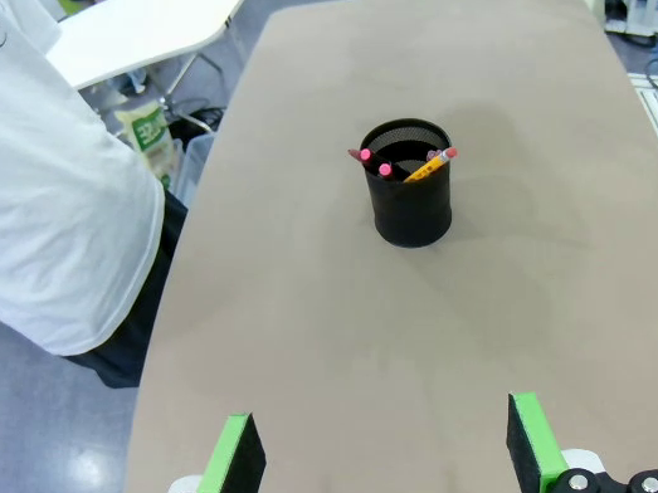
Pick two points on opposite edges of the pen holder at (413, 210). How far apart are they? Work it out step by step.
Real size ~ 12.6 cm
Edges: (405, 120), (407, 247)
Size in pixels = sqrt((407 - 405)**2 + (247 - 120)**2) = 127 px
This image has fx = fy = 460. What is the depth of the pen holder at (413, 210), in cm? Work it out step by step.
Distance from the camera = focal length * real size / size in pixels = 460 * 12.6 / 127 = 45.6 cm
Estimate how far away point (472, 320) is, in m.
0.42
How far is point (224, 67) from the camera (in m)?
2.36
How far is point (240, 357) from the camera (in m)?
0.43
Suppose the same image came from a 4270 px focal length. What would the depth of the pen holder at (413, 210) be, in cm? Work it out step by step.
Distance from the camera = focal length * real size / size in pixels = 4270 * 12.6 / 127 = 423.6 cm
